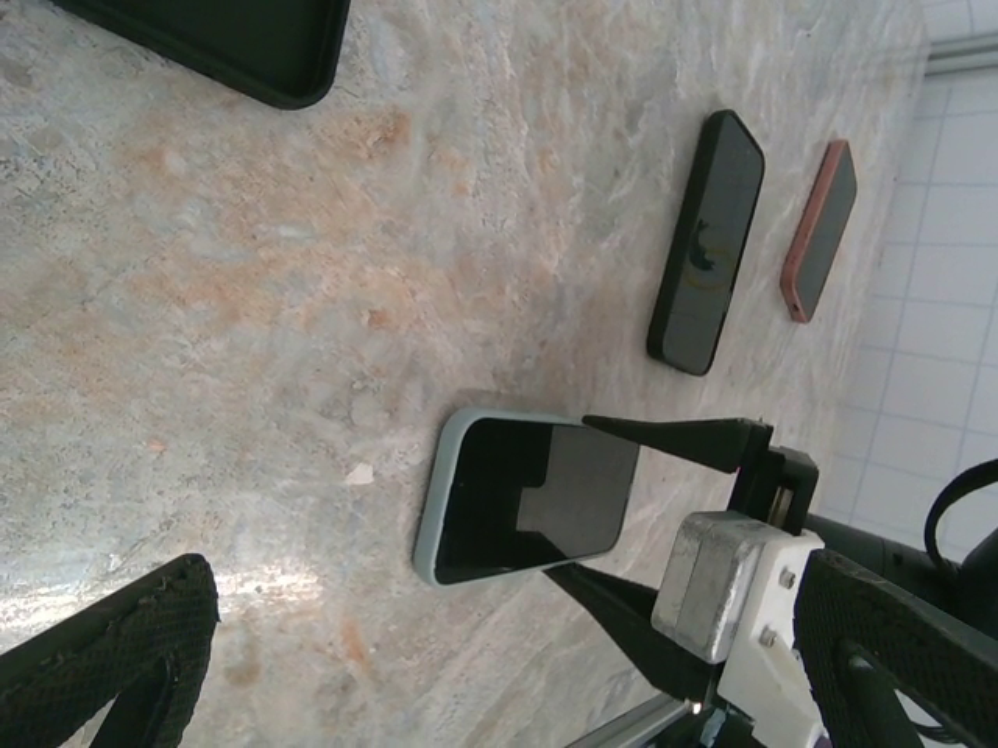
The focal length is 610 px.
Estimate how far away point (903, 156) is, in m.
0.712
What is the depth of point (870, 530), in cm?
74.9
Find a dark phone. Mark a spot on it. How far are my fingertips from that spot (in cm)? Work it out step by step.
Where the fingertips would meet: at (505, 587), depth ≈ 9.6 cm
Dark phone: at (833, 194), depth ≈ 50.7 cm
Ahead = object depth − fingertip depth = 50.7 − 9.6 = 41.1 cm
Right of the fingertips ≈ 28.0 cm
Down from the fingertips ≈ -18.6 cm
Total distance = √(ahead² + right² + down²) = √(41.1² + 28.0² + (-18.6)²) = 53.1 cm
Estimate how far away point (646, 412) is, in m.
0.362
